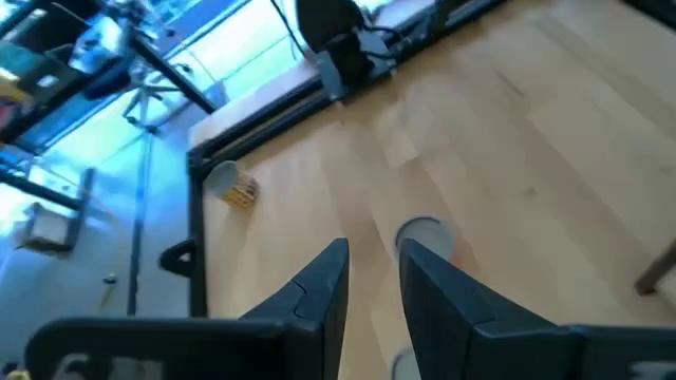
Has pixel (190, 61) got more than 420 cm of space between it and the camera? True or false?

False.

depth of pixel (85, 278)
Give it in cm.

It's roughly 220.4 cm from the lens.

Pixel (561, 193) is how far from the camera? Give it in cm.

It's roughly 37.7 cm from the lens.

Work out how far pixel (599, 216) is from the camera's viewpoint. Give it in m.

That's 0.350 m.

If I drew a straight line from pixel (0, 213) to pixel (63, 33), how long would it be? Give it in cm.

That's roughly 221.4 cm.

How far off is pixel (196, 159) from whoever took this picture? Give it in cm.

Its depth is about 68.3 cm.

